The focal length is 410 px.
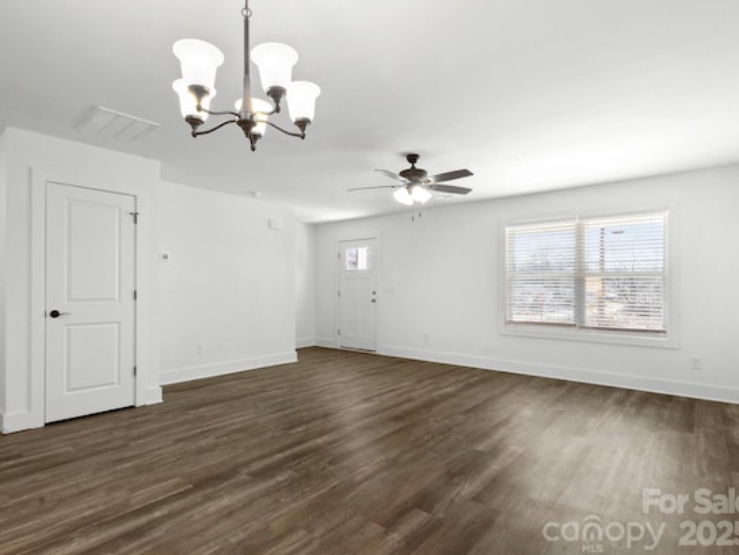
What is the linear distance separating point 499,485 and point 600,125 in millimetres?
2917

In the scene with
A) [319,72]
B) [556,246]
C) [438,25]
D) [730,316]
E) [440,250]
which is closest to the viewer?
[438,25]

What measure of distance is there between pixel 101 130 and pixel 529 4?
337 cm

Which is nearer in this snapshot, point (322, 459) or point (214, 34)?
point (214, 34)

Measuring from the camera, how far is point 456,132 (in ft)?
11.8

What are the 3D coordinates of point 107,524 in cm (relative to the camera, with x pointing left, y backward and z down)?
(137, -207, 129)

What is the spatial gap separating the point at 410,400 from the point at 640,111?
3.31 meters

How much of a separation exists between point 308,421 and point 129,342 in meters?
2.03

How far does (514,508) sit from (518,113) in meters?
2.74

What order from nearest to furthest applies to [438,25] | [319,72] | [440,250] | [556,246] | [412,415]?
[438,25] < [319,72] < [412,415] < [556,246] < [440,250]

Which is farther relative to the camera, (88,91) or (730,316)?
(730,316)

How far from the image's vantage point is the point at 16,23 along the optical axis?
2.00 meters

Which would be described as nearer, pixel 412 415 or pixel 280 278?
pixel 412 415

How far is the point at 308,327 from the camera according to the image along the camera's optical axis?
27.9 feet

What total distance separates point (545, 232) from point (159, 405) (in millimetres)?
5387

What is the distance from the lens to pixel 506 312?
6.21 m

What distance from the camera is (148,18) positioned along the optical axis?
199 cm

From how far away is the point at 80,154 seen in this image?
12.3 ft

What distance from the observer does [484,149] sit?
13.4 ft

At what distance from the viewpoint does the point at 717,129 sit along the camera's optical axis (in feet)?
11.9

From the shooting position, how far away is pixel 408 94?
2.88m

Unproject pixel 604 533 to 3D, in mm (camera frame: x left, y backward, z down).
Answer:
(-1189, -2152, 1305)

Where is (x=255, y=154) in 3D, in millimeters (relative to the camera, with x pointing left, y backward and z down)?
(1168, -4132, -1258)
